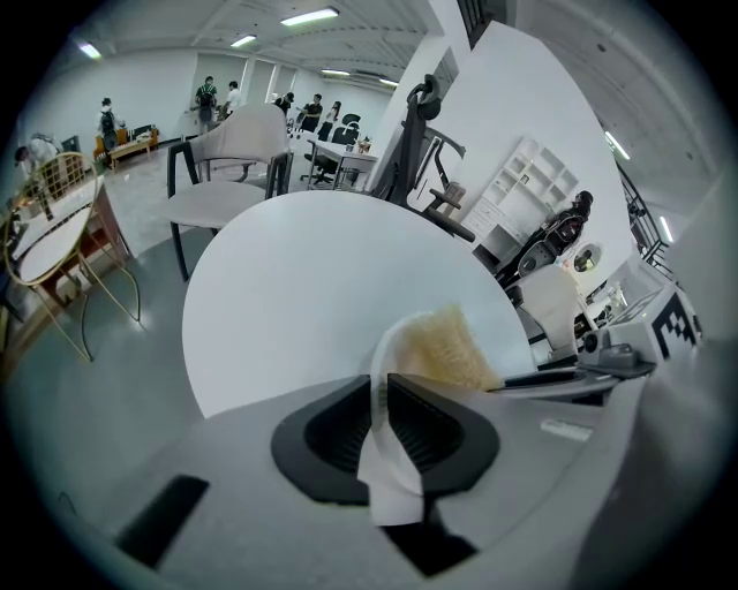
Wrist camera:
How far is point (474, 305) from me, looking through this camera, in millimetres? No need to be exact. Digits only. 257
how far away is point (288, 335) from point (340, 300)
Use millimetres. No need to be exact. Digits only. 62
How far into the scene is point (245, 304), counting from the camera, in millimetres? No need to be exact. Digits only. 130
